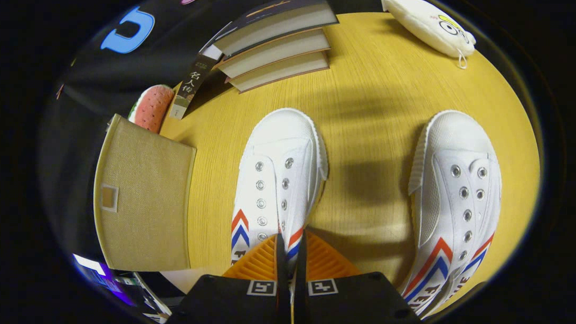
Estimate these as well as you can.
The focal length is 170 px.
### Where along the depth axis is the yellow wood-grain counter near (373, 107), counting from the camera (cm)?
approx. 16.7 cm

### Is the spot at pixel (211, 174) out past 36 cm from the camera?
no

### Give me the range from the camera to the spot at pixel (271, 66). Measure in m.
approx. 0.226 m

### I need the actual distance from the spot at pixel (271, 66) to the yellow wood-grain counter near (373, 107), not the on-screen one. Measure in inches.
approx. 6.5 in

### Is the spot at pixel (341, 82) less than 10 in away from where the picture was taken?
yes

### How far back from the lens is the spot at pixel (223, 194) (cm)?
approx. 23.6 cm

